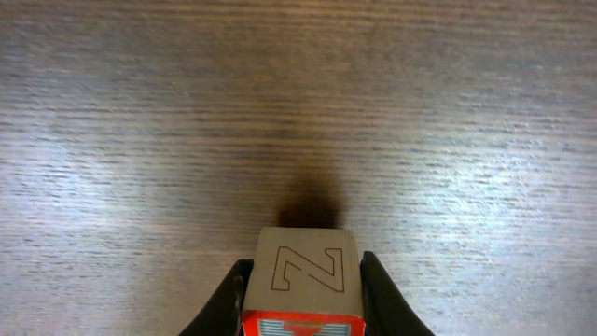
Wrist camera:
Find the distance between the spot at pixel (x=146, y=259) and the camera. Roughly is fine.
It's about 12 centimeters away.

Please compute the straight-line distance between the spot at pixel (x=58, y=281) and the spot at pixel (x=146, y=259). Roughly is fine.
4 centimeters or so.

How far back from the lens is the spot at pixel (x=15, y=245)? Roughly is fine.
Roughly 11 centimeters.

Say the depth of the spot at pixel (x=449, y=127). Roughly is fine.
Around 9 centimeters.

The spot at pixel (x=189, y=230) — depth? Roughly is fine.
Somewhere near 11 centimeters.

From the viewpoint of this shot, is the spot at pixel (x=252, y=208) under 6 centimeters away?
No.

